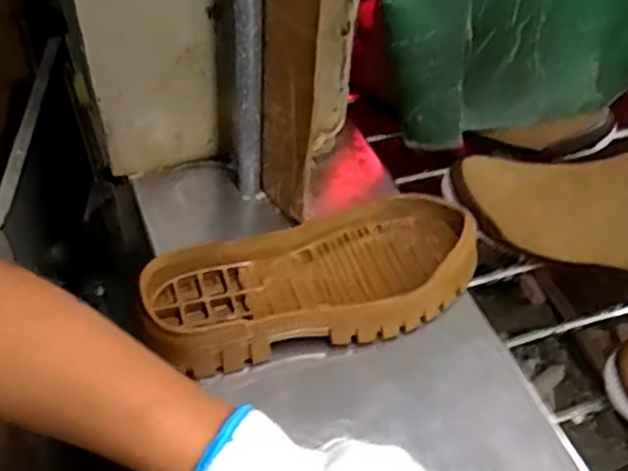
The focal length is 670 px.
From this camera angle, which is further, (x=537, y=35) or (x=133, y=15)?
(x=537, y=35)

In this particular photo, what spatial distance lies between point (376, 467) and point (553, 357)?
0.59 m

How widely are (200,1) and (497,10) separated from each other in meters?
0.29

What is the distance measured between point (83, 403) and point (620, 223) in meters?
0.47

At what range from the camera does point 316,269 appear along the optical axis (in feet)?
1.85

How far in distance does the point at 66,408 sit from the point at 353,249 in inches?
12.30

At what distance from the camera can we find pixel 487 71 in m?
0.69

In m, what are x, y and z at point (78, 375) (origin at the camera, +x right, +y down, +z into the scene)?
(-0.116, 0.069, 0.325)

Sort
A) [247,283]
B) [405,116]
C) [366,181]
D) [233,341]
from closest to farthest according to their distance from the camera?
[233,341] → [247,283] → [405,116] → [366,181]

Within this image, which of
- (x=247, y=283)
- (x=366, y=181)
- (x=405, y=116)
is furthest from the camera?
(x=366, y=181)

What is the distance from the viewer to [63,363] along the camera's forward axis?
32.6cm

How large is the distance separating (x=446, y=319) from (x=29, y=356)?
339mm

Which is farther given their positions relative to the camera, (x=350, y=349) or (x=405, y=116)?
(x=405, y=116)

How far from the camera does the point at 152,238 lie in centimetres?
62.8

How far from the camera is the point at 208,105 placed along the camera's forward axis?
616mm

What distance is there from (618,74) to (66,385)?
681 mm

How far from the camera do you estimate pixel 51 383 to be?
1.061 feet

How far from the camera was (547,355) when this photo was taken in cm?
85.0

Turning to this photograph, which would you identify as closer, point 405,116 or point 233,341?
point 233,341

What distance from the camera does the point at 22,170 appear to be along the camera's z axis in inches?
33.75

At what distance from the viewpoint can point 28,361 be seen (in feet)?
1.06

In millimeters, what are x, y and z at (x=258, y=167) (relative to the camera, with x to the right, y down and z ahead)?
(-50, -61, 608)

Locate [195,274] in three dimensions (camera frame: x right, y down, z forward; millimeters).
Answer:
(-96, 32, 544)
